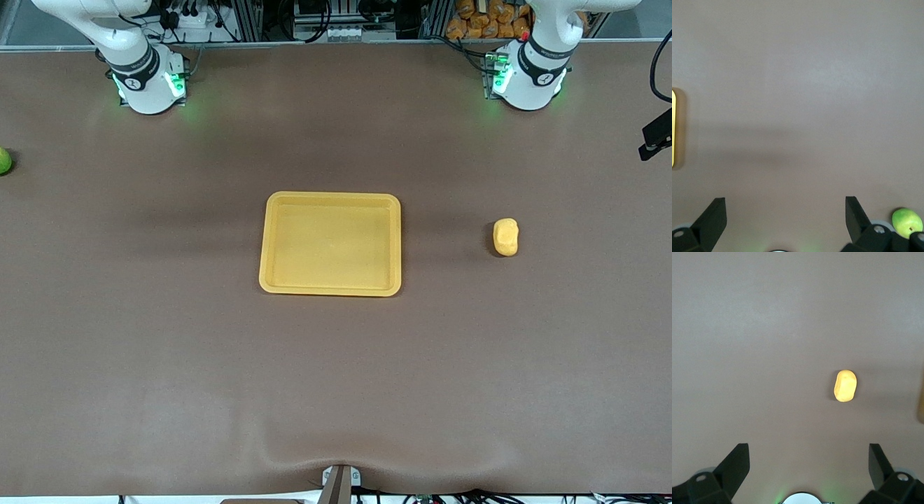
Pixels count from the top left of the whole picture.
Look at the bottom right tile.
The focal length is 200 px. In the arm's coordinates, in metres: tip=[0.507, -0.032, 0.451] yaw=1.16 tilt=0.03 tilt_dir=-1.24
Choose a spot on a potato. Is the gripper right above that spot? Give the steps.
Potato: pixel (845, 385)
Going straight down, the gripper lands at: (822, 384)
Gap right in the image: about 0.064 m
Gap up in the image: about 0.002 m
Image right, in the arm's axes = (cos(yaw), sin(yaw)) = (cos(1.16), sin(1.16)) = (0.399, 0.917)
Image up, in the arm's axes = (-sin(yaw), cos(yaw)) = (-0.917, 0.399)
Move = gap right * image right + gap up * image up = 0.064 * (0.399, 0.917) + 0.002 * (-0.917, 0.399) = (0.024, 0.059) m
New position = tip + move = (0.507, -0.032) + (0.024, 0.059) = (0.531, 0.027) m
Distance to move = sqrt(0.024^2 + 0.059^2) = 0.064 m
Lined up (within 0.02 m)? 0.064 >= 0.02, so no
